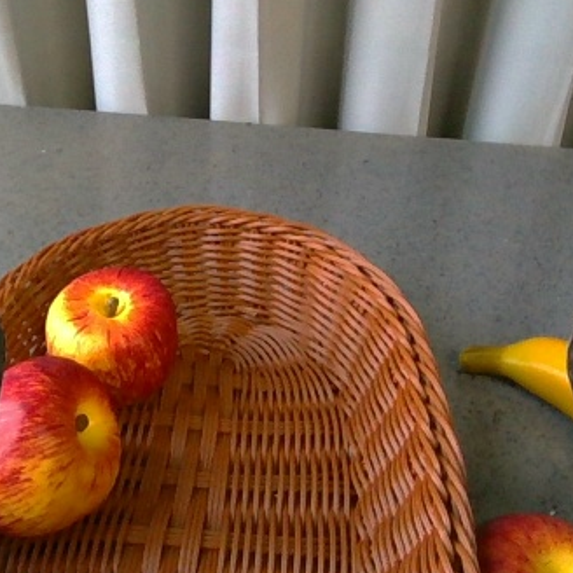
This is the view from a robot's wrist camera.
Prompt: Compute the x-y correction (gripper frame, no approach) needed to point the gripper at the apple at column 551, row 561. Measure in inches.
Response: Right: 4.6 inches / down: 7.2 inches

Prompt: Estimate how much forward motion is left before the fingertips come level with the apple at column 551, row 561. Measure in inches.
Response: 3.1 inches

